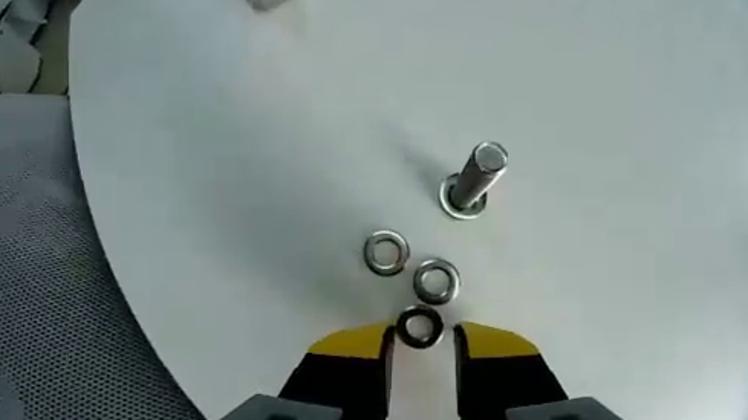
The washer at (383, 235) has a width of 19 millimeters.
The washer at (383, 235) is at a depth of 130 millimeters.
